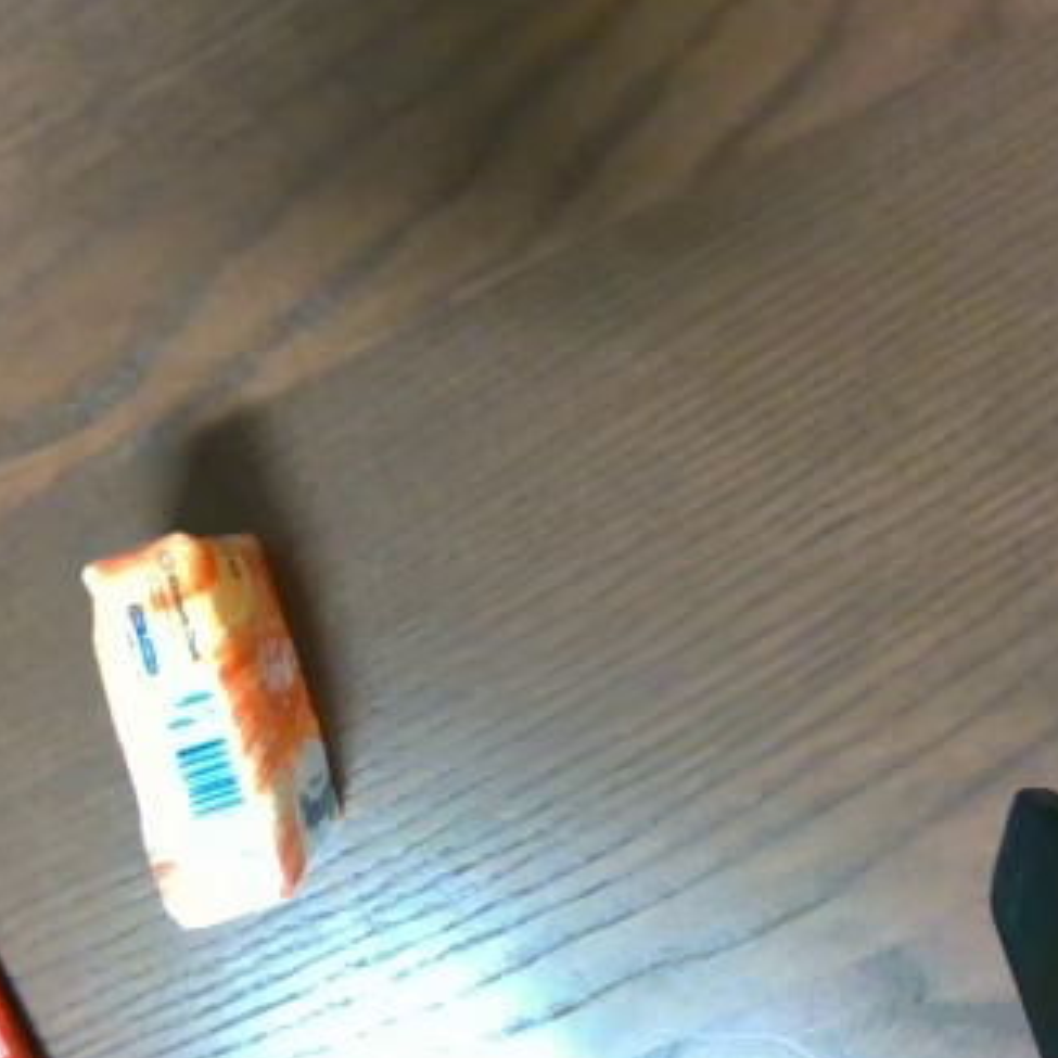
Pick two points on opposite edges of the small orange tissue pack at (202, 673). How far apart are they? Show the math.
Real span: about 7.4 cm
Edges: (166, 537), (264, 905)
Span in pixels = sqrt((264 - 166)^2 + (905 - 537)^2) = 381 px
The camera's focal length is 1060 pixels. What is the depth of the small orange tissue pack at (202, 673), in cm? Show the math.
Distance = focal length * real span / span in pixels = 1060 * 7.4 / 381 = 20.6 cm
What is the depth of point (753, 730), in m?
0.25
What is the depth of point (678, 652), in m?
0.25
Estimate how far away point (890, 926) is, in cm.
24.3
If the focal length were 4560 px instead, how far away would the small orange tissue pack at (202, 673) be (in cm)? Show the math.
Distance = focal length * real span / span in pixels = 4560 * 7.4 / 381 = 88.6 cm
